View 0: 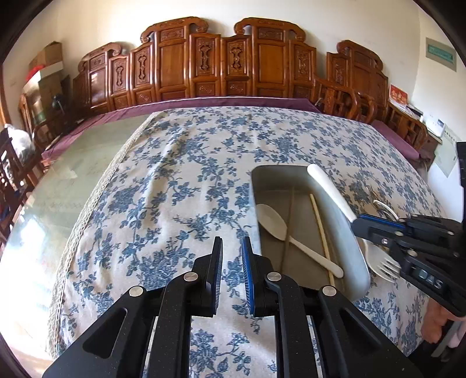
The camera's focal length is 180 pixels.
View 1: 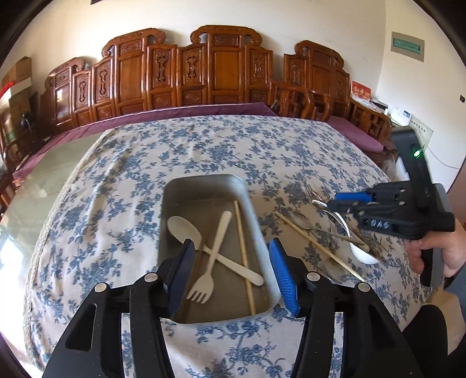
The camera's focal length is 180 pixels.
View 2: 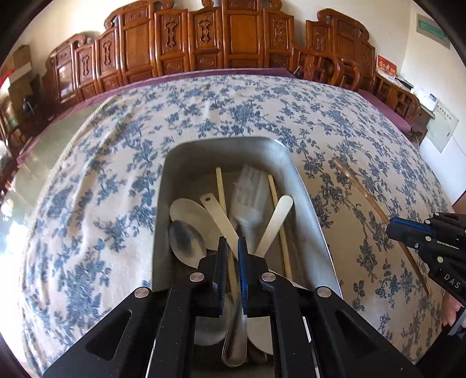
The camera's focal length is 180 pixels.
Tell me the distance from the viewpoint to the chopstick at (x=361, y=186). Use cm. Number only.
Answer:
21.8
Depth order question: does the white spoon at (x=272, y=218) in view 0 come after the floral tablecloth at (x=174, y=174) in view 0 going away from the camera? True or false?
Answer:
false
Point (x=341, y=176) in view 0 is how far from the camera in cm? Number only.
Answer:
34.2
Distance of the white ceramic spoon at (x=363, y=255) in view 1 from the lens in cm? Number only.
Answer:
21.2
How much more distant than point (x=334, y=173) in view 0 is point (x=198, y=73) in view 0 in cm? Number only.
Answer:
68.6
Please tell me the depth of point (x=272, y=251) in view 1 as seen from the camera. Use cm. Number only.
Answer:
11.7
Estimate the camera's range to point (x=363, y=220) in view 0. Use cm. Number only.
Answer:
13.0
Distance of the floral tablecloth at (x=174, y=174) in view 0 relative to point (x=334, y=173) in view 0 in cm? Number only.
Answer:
33.5
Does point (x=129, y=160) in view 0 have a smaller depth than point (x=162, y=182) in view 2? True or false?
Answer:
false
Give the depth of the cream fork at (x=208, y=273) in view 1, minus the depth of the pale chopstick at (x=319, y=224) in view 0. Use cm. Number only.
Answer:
-3.4
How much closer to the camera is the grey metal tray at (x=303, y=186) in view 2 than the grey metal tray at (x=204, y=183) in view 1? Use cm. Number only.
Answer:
14.3
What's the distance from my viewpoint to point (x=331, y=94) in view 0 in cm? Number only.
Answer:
84.4
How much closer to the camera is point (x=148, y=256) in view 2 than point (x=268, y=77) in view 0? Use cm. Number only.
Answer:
89.4
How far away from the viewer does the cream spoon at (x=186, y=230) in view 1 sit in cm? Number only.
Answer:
24.6
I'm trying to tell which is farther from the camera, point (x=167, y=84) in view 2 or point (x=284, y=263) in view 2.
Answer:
point (x=167, y=84) in view 2
